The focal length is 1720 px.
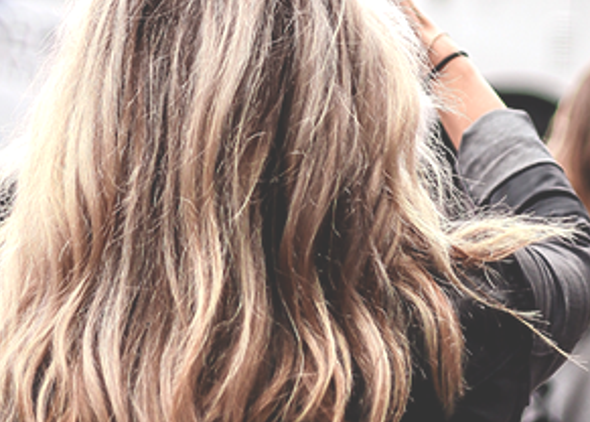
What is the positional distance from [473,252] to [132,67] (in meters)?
0.36

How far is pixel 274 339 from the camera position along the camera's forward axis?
1.40 metres

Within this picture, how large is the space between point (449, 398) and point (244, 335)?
0.21 meters

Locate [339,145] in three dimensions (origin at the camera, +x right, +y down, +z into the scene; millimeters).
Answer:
(37, -54, 1425)

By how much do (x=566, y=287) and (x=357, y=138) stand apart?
327 millimetres

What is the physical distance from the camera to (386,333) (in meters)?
1.44

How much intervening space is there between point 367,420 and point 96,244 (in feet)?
0.87

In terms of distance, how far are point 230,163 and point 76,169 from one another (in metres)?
0.13

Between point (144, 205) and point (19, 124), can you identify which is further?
point (19, 124)

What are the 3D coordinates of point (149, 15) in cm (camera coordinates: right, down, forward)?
(-12, -16, 142)

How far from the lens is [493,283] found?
1.56m

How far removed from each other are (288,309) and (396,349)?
3.8 inches

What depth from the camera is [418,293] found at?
1.47 metres

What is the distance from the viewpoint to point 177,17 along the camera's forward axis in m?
1.42

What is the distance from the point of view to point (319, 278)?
1441 millimetres

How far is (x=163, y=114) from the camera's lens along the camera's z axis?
4.62 feet

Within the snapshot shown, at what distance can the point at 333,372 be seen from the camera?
138 cm

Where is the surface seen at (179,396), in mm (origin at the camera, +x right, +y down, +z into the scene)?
(-91, 146, 1350)

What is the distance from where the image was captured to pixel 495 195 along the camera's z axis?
176cm

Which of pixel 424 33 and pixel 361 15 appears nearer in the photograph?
pixel 361 15
